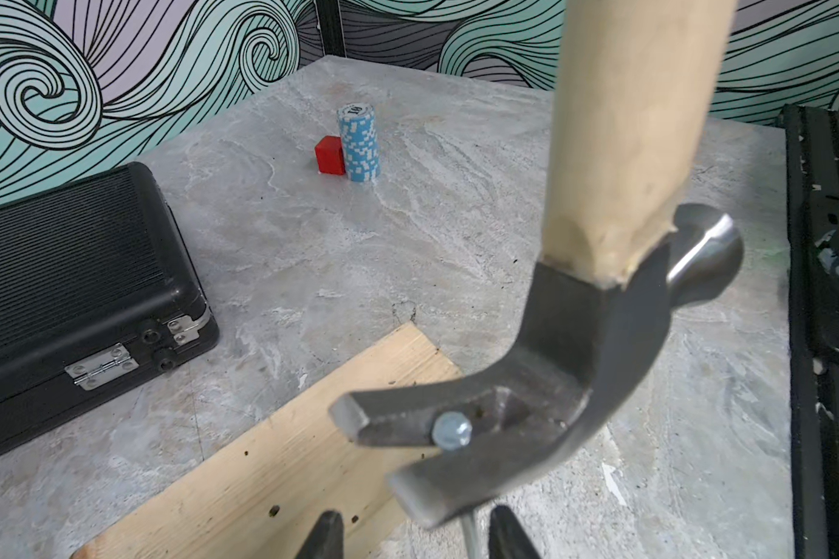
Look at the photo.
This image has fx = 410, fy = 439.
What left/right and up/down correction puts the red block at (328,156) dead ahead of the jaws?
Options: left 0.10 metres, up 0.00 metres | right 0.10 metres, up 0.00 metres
left 0.10 metres, up 0.00 metres
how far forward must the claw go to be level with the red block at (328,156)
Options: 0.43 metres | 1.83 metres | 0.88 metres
0.43 metres
